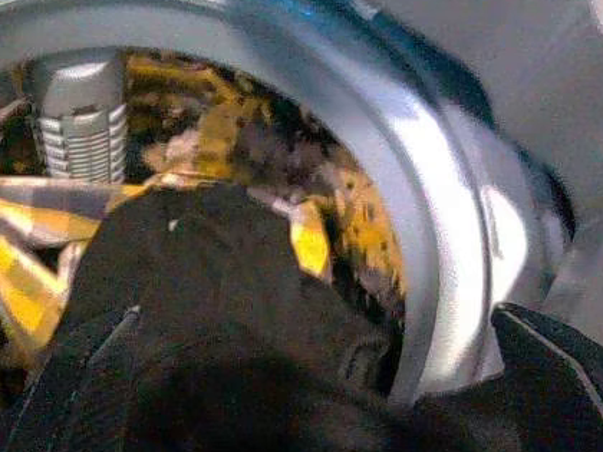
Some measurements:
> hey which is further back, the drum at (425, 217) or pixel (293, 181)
I think pixel (293, 181).
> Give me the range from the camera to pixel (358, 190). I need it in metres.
It's about 0.496 m away.
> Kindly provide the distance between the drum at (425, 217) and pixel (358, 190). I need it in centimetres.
The distance is about 15.7 cm.
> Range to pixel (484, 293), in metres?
Depth: 0.313 m.
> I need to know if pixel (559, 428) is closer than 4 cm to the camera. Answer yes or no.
No.
